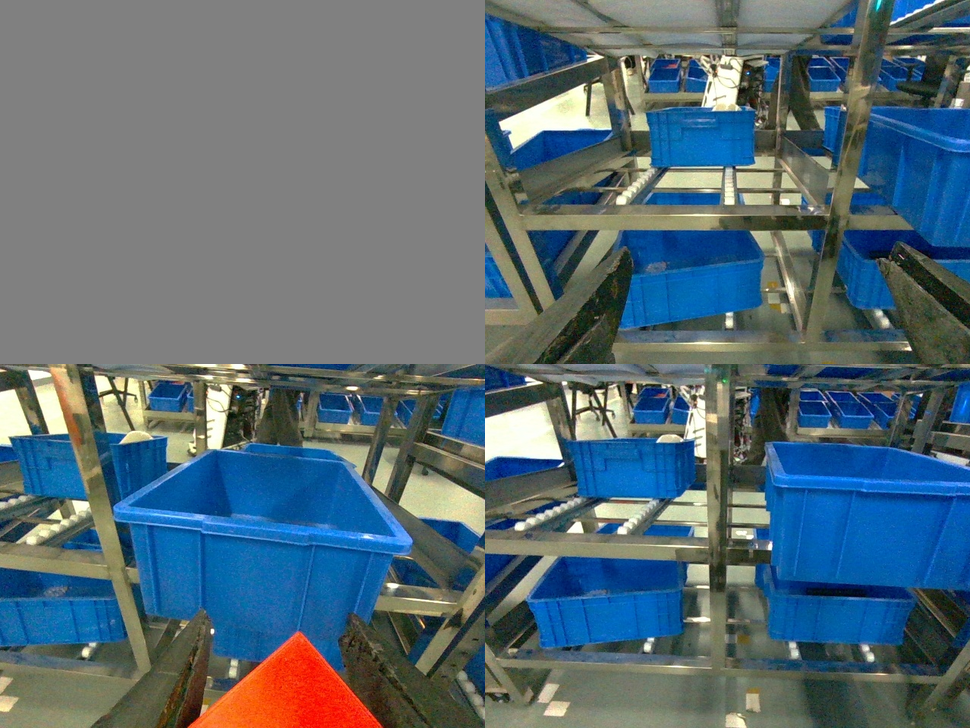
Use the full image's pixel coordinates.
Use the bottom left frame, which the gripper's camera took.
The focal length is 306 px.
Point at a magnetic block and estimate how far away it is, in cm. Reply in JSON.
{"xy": [292, 694], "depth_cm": 6.3}
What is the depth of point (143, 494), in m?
0.417
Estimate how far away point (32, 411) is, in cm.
110.4
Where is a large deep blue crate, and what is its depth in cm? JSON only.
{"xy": [265, 554], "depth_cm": 36.3}
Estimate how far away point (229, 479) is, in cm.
80.2
